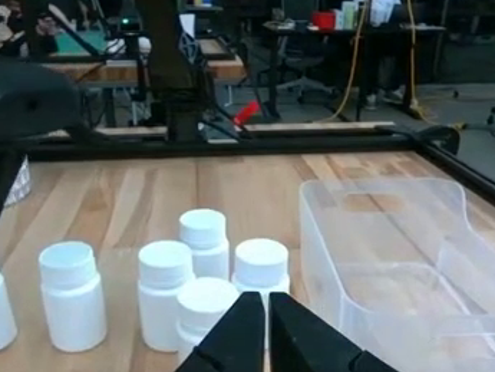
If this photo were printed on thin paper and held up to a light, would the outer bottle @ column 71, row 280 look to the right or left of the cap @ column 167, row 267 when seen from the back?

Right.

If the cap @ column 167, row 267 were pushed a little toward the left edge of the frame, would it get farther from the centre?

Yes.

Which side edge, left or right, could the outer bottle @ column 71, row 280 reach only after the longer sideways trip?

Right.

